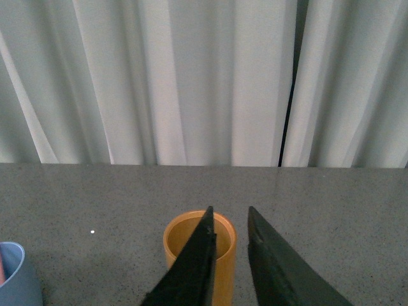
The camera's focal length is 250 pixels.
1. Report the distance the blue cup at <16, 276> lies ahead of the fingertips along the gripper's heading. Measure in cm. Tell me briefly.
The gripper's remaining advance to be level with the blue cup at <16, 276> is 9.9 cm.
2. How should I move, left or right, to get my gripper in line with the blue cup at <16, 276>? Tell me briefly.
To line up with the blue cup at <16, 276>, the gripper must shift left.
